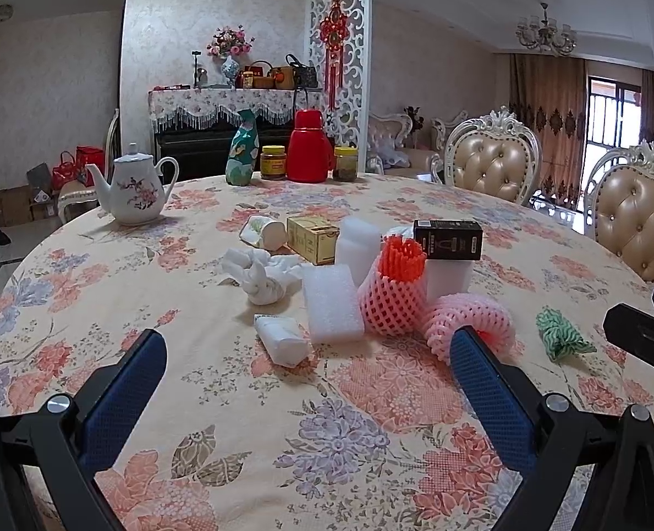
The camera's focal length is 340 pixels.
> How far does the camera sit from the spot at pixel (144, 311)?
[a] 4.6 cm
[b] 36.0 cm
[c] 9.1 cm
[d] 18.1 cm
[b] 36.0 cm
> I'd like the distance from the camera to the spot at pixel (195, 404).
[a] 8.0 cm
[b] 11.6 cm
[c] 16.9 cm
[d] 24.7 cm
[d] 24.7 cm
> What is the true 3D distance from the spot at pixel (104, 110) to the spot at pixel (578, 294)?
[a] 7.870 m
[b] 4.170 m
[b] 4.170 m
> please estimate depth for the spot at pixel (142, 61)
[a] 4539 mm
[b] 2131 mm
[b] 2131 mm
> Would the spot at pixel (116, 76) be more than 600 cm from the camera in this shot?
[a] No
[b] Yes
[a] No
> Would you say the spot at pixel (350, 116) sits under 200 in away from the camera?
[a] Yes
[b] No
[a] Yes
